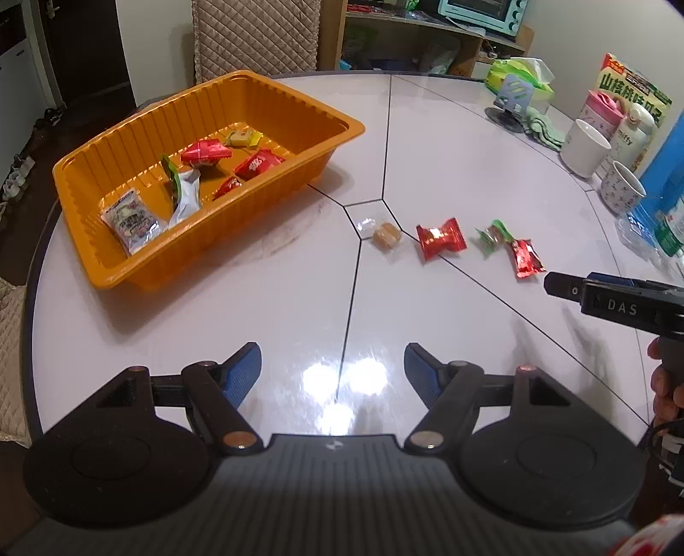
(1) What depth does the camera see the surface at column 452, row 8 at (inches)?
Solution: 33.1 inches
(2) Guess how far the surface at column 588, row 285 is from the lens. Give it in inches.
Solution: 6.5 inches
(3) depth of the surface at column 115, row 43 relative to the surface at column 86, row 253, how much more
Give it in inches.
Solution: 56.4 inches
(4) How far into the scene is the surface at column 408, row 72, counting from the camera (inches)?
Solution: 22.7 inches
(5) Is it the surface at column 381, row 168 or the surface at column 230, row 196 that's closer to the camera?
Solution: the surface at column 230, row 196
